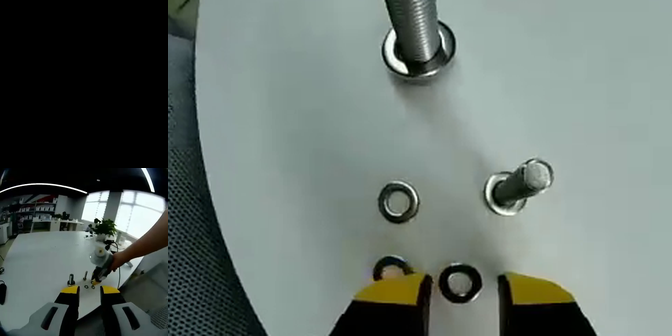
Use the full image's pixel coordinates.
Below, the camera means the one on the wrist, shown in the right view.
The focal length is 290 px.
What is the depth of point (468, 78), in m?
0.149
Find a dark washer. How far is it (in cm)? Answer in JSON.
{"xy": [460, 283], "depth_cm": 12.4}
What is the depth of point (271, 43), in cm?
16.1
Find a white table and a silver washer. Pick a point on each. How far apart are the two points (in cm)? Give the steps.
White table: pixel (649, 26), depth: about 15.9 cm
Silver washer: pixel (398, 201), depth: about 13.4 cm
Gap across the image: about 20.3 cm
Depth gap = 15.9 - 13.4 = 2.5 cm
Total distance = sqrt(gap across the image^2 + depth gap^2) = sqrt(20.3^2 + 2.5^2) = 20.5 cm
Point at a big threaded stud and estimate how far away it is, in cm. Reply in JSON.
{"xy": [412, 12], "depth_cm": 10.1}
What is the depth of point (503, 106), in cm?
14.5
